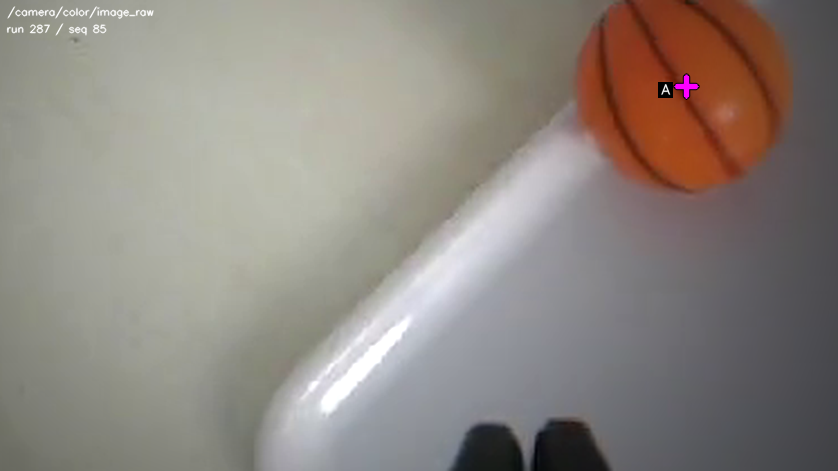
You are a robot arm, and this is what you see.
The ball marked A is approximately 0.058 m in width.
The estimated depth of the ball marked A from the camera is 0.281 m.
